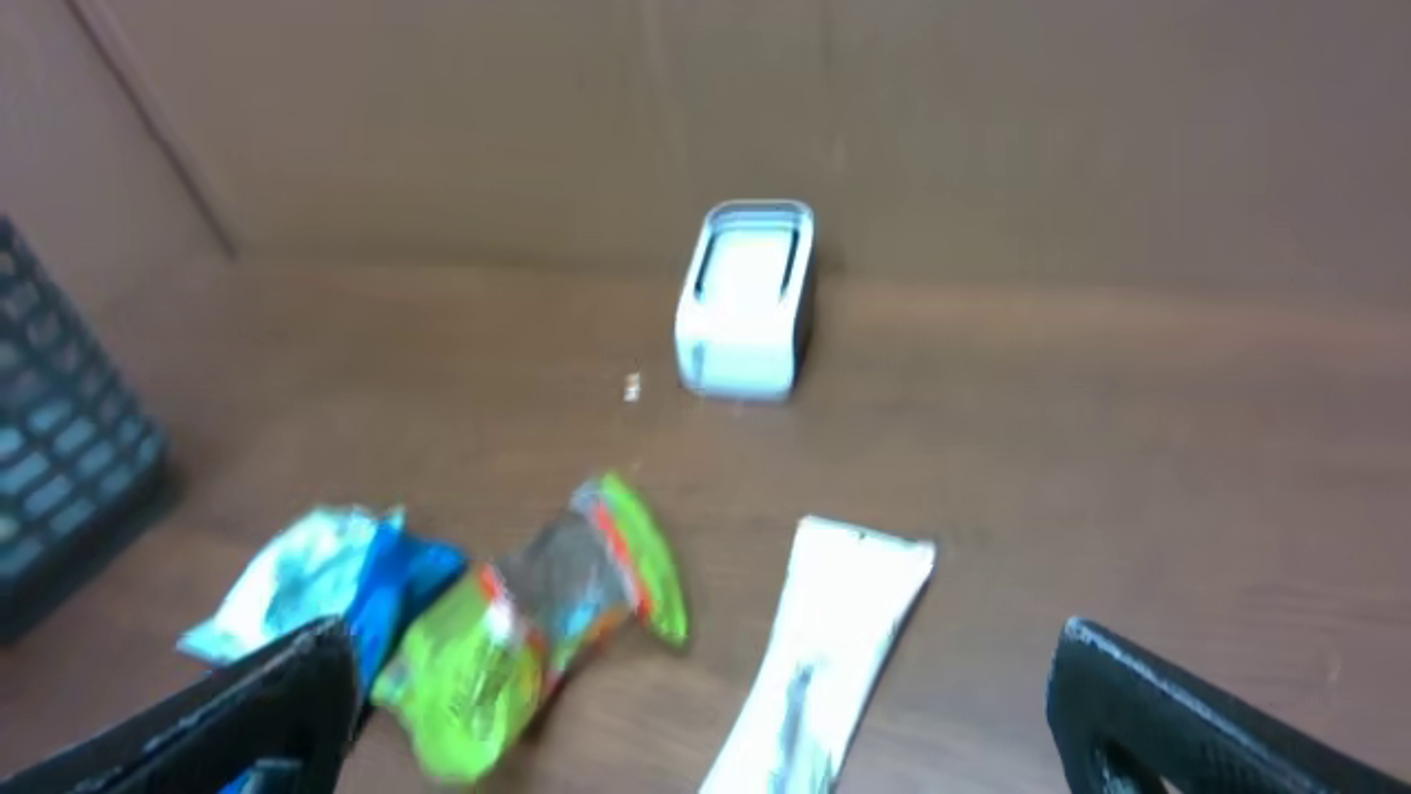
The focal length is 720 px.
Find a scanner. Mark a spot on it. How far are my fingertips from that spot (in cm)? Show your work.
Where the fingertips would meet: at (697, 656), depth ≈ 9.5 cm
Scanner: at (746, 298), depth ≈ 51.6 cm
Forward = object depth - fingertip depth = 51.6 - 9.5 = 42.1 cm
Right of the fingertips ≈ 3.4 cm
Down from the fingertips ≈ -10.3 cm
Distance = sqrt(forward^2 + right^2 + down^2) = sqrt(42.1^2 + 3.4^2 + (-10.3)^2) = 43.5 cm
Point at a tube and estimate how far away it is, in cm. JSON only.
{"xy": [827, 629], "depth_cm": 34.5}
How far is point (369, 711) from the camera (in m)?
0.394
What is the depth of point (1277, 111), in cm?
44.8
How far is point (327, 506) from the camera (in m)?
0.531
